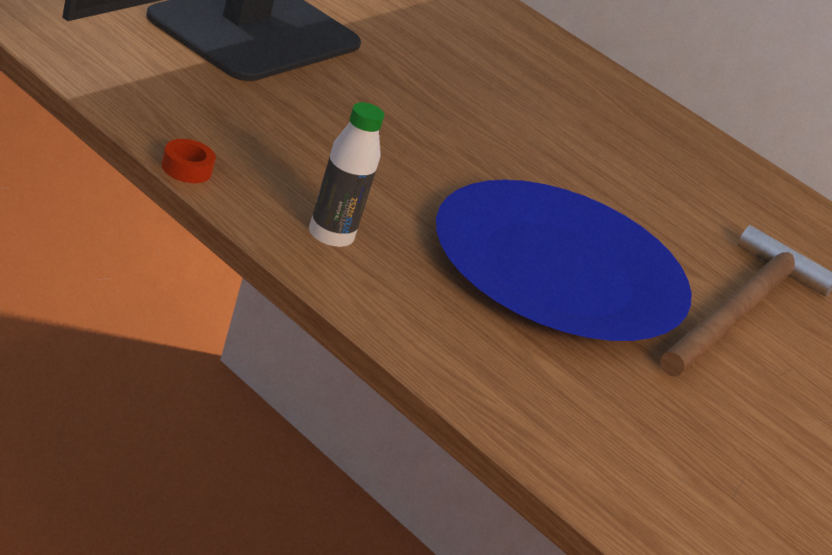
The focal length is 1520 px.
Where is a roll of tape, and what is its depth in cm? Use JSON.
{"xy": [188, 160], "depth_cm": 146.8}
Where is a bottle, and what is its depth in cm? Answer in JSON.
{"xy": [348, 178], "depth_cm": 141.2}
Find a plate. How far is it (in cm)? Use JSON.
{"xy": [563, 260], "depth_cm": 154.5}
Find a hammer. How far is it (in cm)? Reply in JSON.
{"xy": [747, 297], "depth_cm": 154.8}
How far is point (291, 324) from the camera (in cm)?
256.9
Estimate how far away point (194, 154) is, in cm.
150.0
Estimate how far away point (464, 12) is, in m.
1.993
